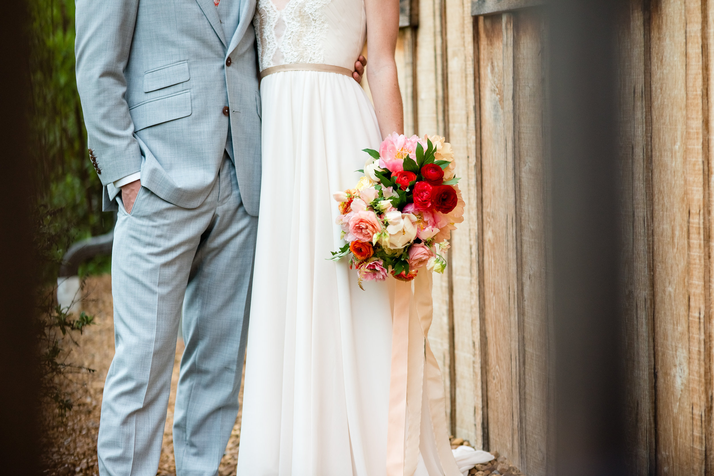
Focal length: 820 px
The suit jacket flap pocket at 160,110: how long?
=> 0.5 ft
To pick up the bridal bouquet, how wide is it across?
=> 1.0 ft
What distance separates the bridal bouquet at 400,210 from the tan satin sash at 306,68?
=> 1.5 ft
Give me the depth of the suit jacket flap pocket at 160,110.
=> 6.8 ft
